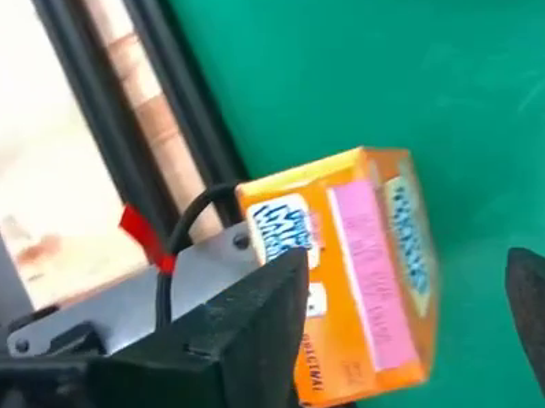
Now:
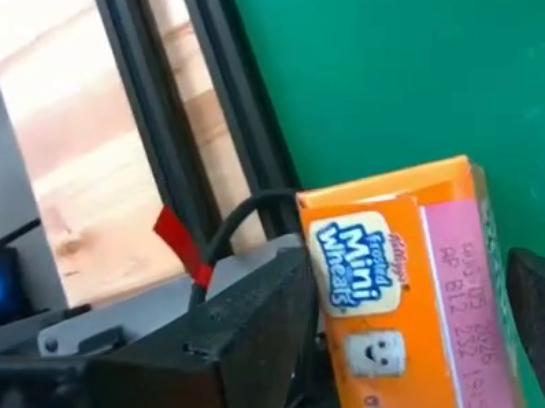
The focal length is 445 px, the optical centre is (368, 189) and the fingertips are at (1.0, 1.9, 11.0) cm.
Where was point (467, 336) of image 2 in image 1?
[370, 281]
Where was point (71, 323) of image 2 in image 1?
[40, 324]
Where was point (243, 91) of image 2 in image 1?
[190, 95]
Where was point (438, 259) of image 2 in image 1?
[345, 226]
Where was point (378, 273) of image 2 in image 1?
[301, 240]
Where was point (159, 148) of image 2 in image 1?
[114, 151]
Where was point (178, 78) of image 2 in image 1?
[127, 85]
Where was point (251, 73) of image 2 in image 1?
[196, 77]
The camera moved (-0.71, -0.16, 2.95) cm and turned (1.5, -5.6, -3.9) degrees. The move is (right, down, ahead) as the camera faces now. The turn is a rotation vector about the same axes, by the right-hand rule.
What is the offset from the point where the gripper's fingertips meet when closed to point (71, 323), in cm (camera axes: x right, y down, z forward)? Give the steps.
Same point in image 1: (40, 324)
Lens distortion: small, but there's too little parallax to triangulate reliably
Depth ~ 23.7 cm
Right of the camera ~ -16.0 cm
Down from the camera ~ 7.3 cm
From the fingertips = (right, down, depth) - fingertips = (-16.0, 7.3, 23.7) - (1.0, 1.9, 11.0) = (-17.0, 5.4, 12.7) cm
Would closing now pinch that exact spot? no
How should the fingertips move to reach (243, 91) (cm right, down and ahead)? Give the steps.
Same point in image 1: (190, 95)
Lens distortion: small
With the camera's turn undone = (190, 95) rotated by (-1.5, 5.6, 3.9) degrees = (246, 100)
Parallax in y = 100 - 91 = 9 px, too small to triangulate
Depth ~ 22.2 cm
Right of the camera = (x - centre x) * depth / focal length = (243 - 368) * 22.2 / 445 = -6.2 cm
Down from the camera = (y - centre y) * depth / focal length = (91 - 189) * 22.2 / 445 = -4.9 cm
From the fingertips = (right, down, depth) - fingertips = (-6.2, -4.9, 22.2) - (1.0, 1.9, 11.0) = (-7.2, -6.8, 11.2) cm
Would closing now pinch that exact spot? no
